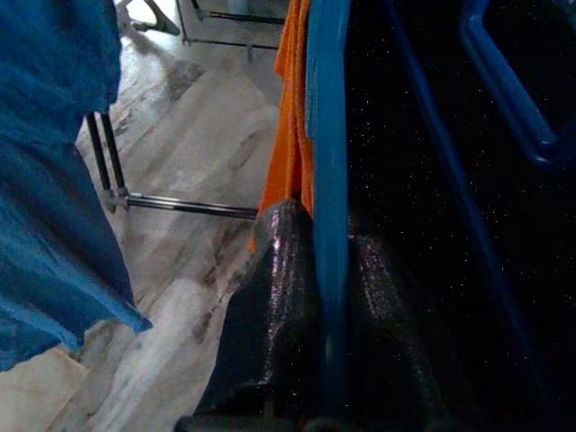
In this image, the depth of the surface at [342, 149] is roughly 7.5 cm.
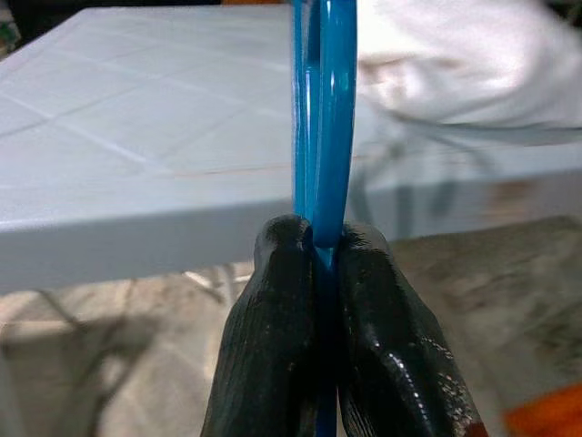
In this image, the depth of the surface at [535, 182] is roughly 22.6 cm.
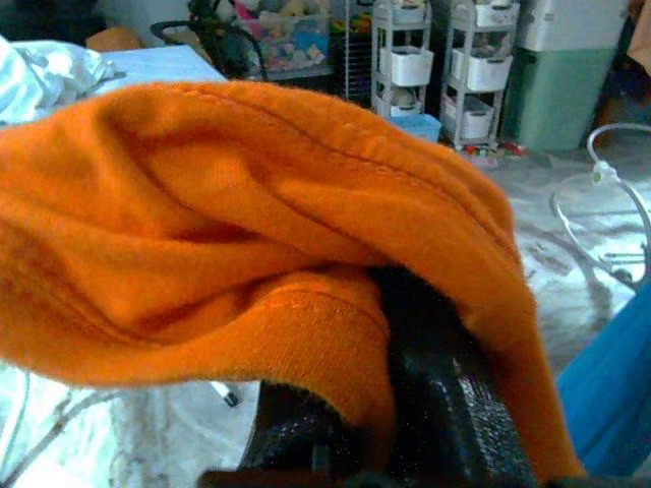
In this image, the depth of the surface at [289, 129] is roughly 6.6 cm.
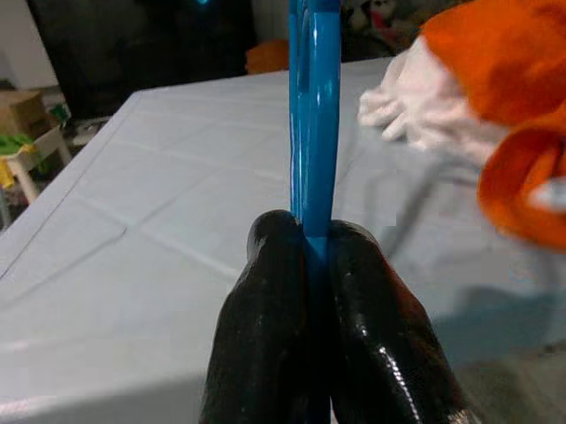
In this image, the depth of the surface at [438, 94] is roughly 29.0 cm.
